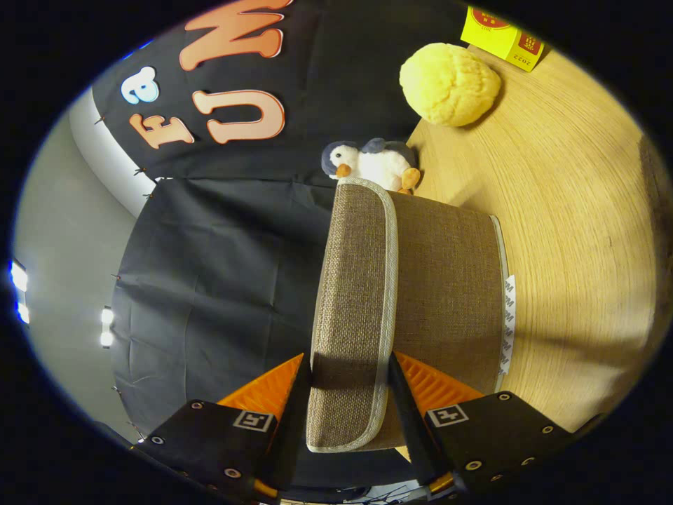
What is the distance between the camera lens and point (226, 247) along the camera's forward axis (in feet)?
3.21

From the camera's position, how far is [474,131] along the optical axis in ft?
0.81

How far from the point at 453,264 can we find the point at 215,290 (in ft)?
3.25

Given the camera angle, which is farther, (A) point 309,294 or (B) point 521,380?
(A) point 309,294

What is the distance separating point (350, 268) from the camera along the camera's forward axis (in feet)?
0.49

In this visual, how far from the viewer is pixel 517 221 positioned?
18.0 cm

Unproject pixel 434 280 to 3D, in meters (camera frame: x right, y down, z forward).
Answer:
(0.076, 0.025, 0.166)

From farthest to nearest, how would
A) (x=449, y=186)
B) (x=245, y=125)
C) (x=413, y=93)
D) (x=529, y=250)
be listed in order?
1. (x=245, y=125)
2. (x=449, y=186)
3. (x=413, y=93)
4. (x=529, y=250)

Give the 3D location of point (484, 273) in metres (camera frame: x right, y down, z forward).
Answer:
(0.134, 0.021, 0.178)

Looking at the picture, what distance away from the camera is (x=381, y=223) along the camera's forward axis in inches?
6.44

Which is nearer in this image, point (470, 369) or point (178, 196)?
point (470, 369)

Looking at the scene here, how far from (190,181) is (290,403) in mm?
1431

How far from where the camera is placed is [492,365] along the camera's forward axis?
0.15 meters

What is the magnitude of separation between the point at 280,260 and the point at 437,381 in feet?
3.02

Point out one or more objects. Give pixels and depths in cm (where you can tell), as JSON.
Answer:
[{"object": "small plush penguin", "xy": [371, 163], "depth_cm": 44.5}, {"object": "storage box", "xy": [445, 281], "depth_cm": 16.8}, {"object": "white strip", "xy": [510, 322], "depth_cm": 16.0}, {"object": "yellow carton", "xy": [501, 35]}, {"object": "wooden table", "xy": [579, 210]}, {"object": "yellow puffy ball", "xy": [449, 85]}]

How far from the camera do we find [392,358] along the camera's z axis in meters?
0.13

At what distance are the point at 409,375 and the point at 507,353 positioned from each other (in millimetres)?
131

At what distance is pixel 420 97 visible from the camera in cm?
21.6
